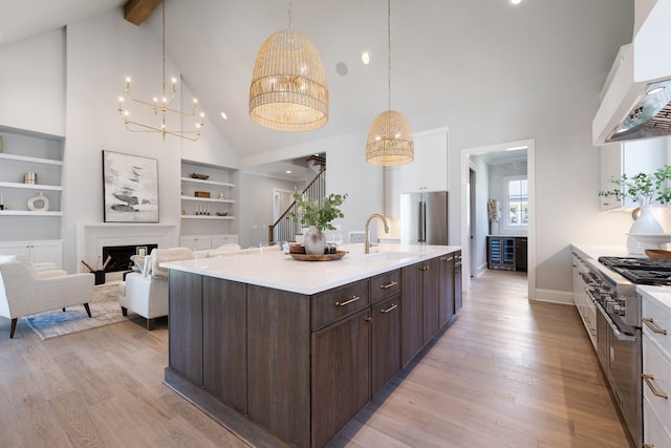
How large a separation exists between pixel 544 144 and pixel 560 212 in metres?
1.06

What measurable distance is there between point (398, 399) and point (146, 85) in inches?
316

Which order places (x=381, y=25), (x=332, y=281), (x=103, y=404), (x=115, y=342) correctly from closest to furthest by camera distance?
(x=332, y=281) → (x=103, y=404) → (x=115, y=342) → (x=381, y=25)

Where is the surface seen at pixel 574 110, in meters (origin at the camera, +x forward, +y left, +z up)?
(4.11, -3.43, 1.63)

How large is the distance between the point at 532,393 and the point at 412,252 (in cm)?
142

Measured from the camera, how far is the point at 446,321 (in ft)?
10.3

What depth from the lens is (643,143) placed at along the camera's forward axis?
9.72ft

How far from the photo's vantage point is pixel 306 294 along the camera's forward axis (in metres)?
1.32

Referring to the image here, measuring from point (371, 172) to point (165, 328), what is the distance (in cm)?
449

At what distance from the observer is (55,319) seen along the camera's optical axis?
368 cm

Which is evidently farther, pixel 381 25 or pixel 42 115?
pixel 42 115

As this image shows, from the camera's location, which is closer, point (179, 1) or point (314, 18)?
point (314, 18)

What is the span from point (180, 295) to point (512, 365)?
8.96 feet

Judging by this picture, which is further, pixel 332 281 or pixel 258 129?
pixel 258 129

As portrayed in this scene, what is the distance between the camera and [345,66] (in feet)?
16.8

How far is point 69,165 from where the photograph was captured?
550 centimetres

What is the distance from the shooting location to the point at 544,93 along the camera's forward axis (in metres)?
4.30

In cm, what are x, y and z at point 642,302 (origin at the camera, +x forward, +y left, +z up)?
(137, -147, -38)

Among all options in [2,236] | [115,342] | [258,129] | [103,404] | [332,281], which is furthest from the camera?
[258,129]

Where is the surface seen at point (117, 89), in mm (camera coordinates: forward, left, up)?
(6156, 4689, 2892)

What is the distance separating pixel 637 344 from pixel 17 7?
760 cm

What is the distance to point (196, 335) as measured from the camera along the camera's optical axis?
75.6 inches

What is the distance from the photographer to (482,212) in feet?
24.5
